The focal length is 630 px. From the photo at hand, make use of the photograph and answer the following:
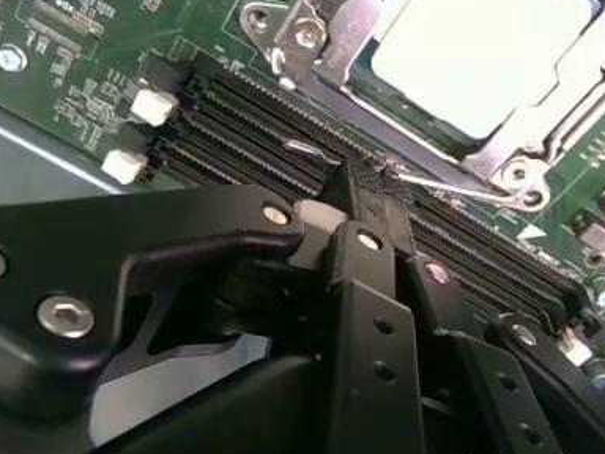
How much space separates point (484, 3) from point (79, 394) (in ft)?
0.41

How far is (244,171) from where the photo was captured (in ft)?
0.59

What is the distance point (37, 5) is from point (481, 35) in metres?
0.11

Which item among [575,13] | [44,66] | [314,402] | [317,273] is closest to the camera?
[314,402]

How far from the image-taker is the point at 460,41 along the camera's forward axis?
0.500 ft

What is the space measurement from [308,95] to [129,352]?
0.10m

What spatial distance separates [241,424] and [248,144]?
0.378 feet

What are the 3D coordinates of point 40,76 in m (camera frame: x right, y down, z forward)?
(-0.073, -0.042, 0.175)

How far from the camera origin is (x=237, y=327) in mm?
110

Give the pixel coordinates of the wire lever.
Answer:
(457,183)

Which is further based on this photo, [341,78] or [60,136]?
[60,136]

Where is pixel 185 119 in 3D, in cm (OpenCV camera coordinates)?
(-3.2, -3.0, 17.3)

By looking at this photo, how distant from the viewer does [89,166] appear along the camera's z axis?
18.6 cm

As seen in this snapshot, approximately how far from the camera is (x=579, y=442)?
0.10 metres

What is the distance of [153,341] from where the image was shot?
0.10m

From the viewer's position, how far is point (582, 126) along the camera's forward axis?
0.16 meters

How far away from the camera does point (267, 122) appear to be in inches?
6.85

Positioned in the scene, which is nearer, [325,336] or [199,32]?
[325,336]

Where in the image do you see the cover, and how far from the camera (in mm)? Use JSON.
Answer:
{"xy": [309, 13], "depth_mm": 155}
